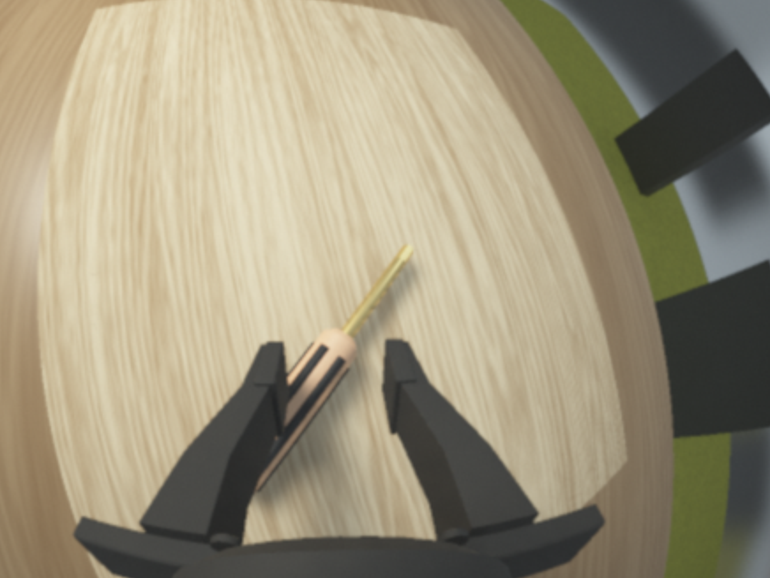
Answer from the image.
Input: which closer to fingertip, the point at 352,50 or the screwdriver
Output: The screwdriver.
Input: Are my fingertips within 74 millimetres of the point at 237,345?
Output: Yep.
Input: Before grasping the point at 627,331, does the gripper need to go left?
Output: Nope.
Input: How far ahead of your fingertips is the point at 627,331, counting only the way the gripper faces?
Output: Roughly 100 millimetres.
